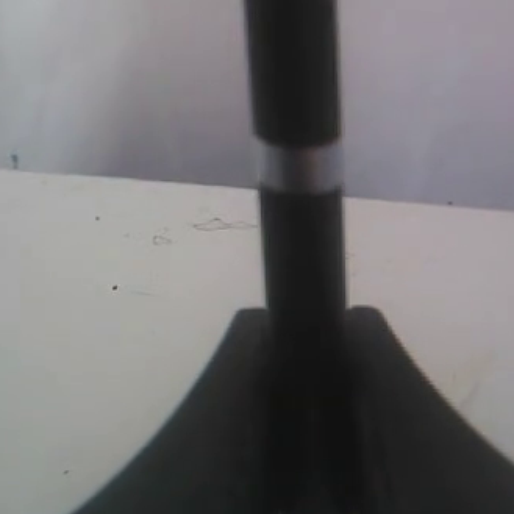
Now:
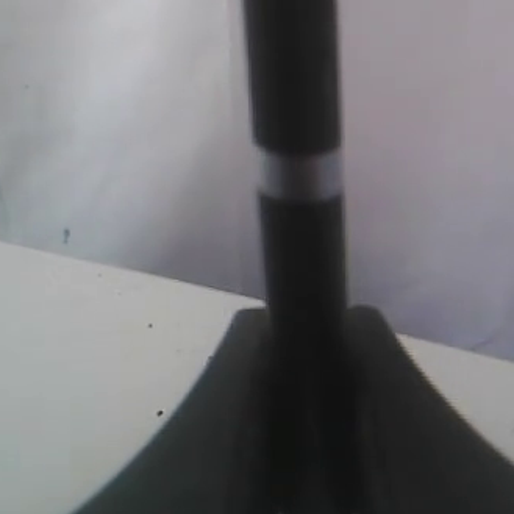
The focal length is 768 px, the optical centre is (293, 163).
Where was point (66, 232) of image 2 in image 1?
[13, 157]
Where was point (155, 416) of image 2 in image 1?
[114, 289]
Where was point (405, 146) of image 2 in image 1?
hidden
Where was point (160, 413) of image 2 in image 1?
[118, 286]
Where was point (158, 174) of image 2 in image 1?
[89, 87]
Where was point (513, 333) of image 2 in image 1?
[437, 185]
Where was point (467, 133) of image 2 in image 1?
[364, 3]
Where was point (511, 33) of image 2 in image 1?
out of view
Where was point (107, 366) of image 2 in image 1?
[64, 255]
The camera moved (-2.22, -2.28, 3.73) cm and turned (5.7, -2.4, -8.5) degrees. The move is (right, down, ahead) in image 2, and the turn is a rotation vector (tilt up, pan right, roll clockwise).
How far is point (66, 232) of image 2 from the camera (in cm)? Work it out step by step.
Same point in image 1: (13, 157)
Lens distortion: small
Without the rotation = (13, 157) rotated by (-5.7, 2.4, 8.5) degrees = (47, 194)
Disparity in y = 194 - 232 = -38 px
Pixels from centre = 194 - 163 = 31 px
Depth = (focal length * move down - pixels from centre * move ahead) / disparity = (768 * (-2.28) - 31 * 3.73) / (-38) = (-1751.04 - 115.63) / (-38) = -1866.67 / (-38) = 49.1 cm
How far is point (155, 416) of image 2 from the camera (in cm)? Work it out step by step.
Same point in image 1: (114, 289)
Lens distortion: small
Without the rotation = (114, 289) rotated by (-5.7, 2.4, 8.5) degrees = (122, 341)
Disparity in y = 341 - 416 = -75 px
Pixels from centre = 341 - 163 = 178 px
Depth = (focal length * move down - pixels from centre * move ahead) / disparity = (768 * (-2.28) - 178 * 3.73) / (-75) = (-1751.04 - 663.94) / (-75) = -2414.98 / (-75) = 32.2 cm
